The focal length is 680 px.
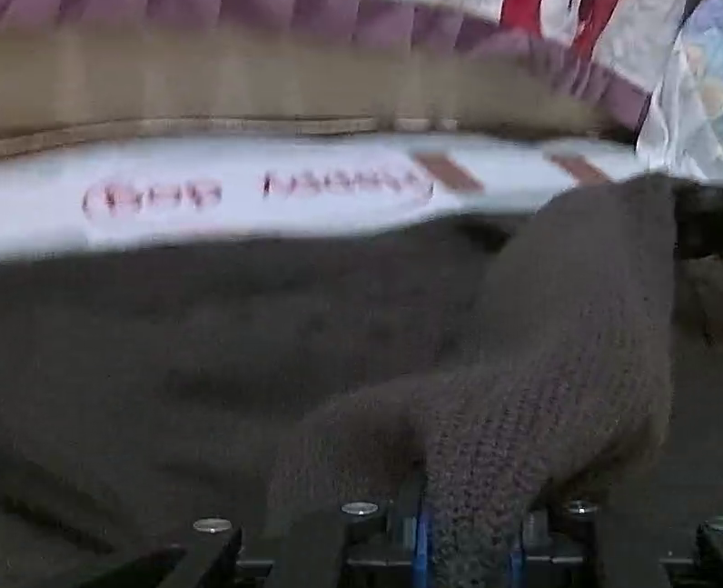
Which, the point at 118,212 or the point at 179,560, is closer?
the point at 179,560

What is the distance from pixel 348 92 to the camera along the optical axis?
0.595 metres

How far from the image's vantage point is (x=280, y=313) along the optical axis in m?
0.349

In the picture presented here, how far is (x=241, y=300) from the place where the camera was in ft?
1.165

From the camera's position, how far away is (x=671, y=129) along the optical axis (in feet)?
2.500

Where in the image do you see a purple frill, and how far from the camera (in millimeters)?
(183, 4), 457 millimeters

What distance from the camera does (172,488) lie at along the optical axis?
24.4 cm

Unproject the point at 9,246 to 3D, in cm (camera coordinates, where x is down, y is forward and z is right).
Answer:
(-2.7, 34.3, -19.6)

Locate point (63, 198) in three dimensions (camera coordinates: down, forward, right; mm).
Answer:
(-60, 394, -187)

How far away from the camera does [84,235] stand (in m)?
0.370

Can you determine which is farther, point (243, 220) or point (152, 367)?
point (243, 220)

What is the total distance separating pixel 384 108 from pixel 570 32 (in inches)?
7.91

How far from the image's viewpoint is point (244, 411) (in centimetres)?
28.8

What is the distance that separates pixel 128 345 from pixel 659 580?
274 millimetres

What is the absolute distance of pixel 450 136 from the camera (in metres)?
0.657

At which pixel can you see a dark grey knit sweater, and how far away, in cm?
(93, 376), 28.2 cm

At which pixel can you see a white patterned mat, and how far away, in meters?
(238, 194), 0.451 meters

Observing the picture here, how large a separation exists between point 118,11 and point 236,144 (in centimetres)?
14.1

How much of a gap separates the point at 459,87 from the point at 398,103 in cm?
7.2

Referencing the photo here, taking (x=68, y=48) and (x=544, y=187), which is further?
(x=544, y=187)
